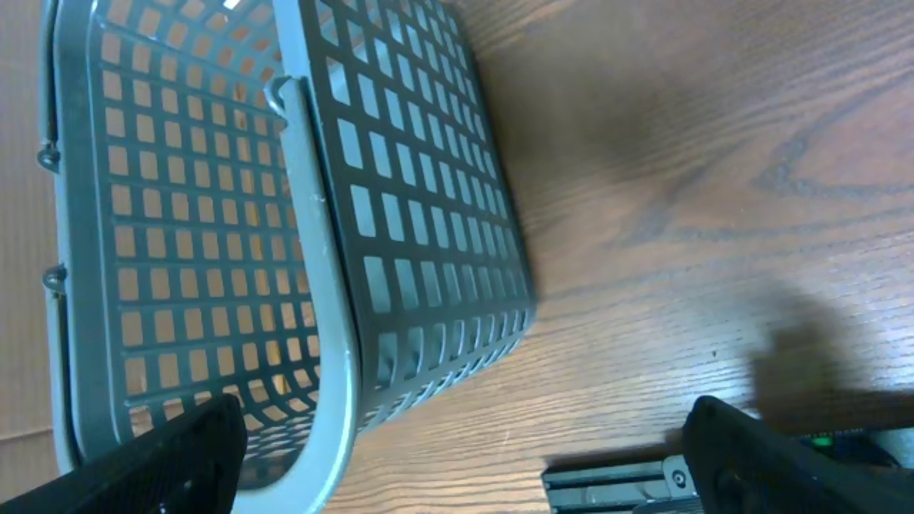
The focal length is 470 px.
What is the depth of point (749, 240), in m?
0.331
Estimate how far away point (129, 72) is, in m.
0.336
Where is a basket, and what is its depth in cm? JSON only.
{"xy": [202, 123], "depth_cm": 39.5}
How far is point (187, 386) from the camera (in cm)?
30.8
